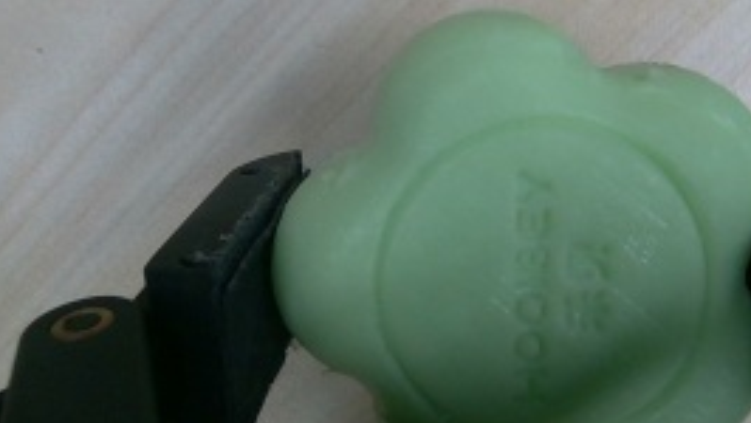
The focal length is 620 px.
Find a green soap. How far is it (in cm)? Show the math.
Position in the image: (512, 246)
Edge pixels: (275, 250), (749, 250)
Span in the image = 749 − 275 = 474 px
Real span ≈ 5.9 cm
Depth = focal length × real span / span in the image = 620 × 5.9 / 474 = 7.7 cm
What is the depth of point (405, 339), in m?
0.073
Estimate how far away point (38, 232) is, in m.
0.122
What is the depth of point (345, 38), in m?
0.123
